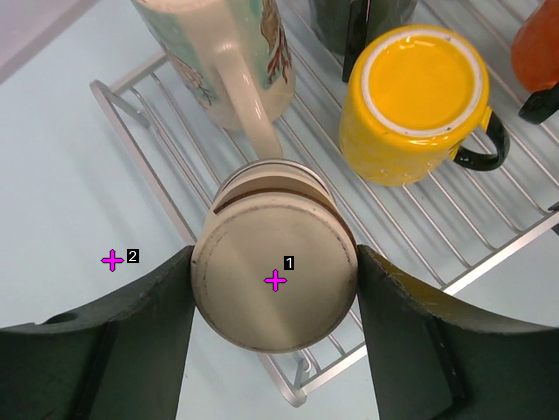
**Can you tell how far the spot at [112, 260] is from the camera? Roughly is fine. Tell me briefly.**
About 35 centimeters from the camera.

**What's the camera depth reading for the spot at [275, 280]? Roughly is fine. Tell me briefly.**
Roughly 13 centimeters from the viewpoint.

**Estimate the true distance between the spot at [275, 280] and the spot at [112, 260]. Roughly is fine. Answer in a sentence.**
It's about 28 centimeters.

